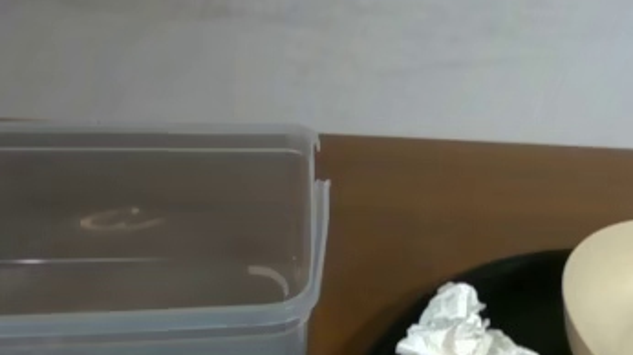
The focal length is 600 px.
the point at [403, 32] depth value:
0.584 m
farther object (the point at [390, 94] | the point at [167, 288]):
the point at [390, 94]
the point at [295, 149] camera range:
0.382 m
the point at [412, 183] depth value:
0.536 m
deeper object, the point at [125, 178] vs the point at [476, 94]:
the point at [476, 94]
